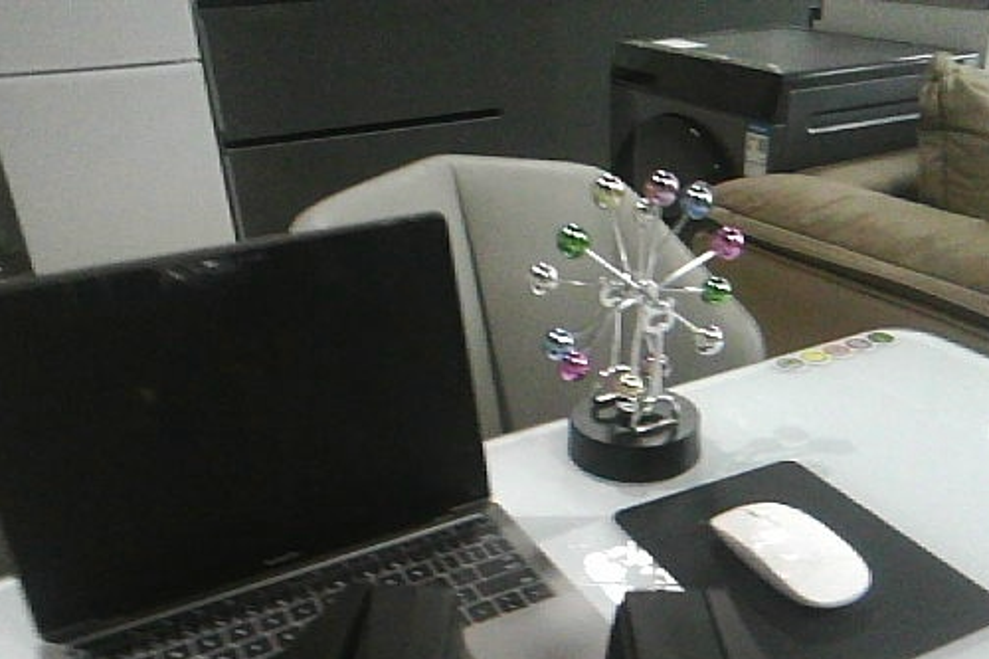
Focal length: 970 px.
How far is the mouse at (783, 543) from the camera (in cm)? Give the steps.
Actual span ≈ 10.5 cm
Edge pixels: (734, 507), (858, 600)
Span in pixels = sqrt((858 - 734)^2 + (600 - 507)^2) = 155 px
Depth = focal length * actual span / span in pixels = 970 * 10.5 / 155 = 65.7 cm
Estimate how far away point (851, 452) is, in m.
0.761
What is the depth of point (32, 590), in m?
0.572
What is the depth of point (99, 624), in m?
0.590
